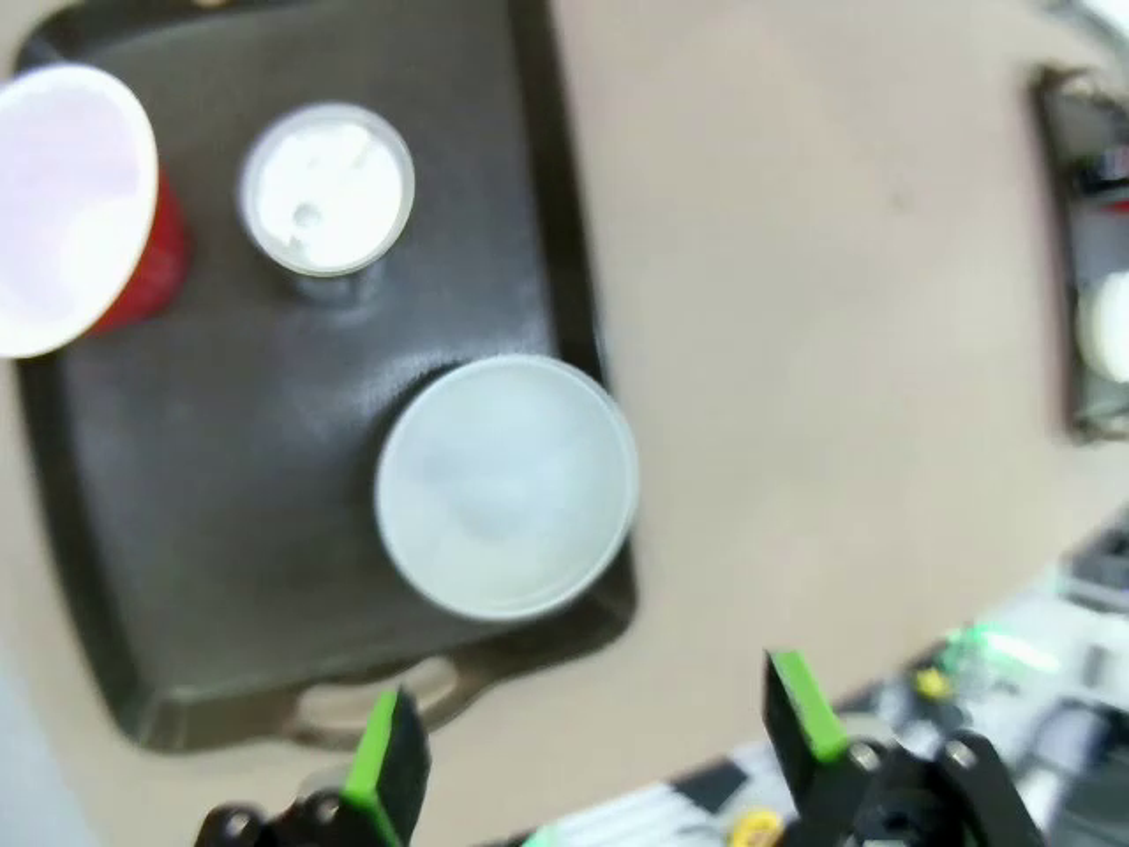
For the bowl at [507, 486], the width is 11.8 centimeters.
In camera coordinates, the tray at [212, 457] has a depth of 27.1 centimeters.
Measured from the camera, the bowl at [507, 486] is 31.1 centimeters away.
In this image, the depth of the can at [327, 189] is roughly 17.2 centimeters.
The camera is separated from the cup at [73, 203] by 15.3 centimeters.
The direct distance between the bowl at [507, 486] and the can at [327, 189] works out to 17.5 centimeters.
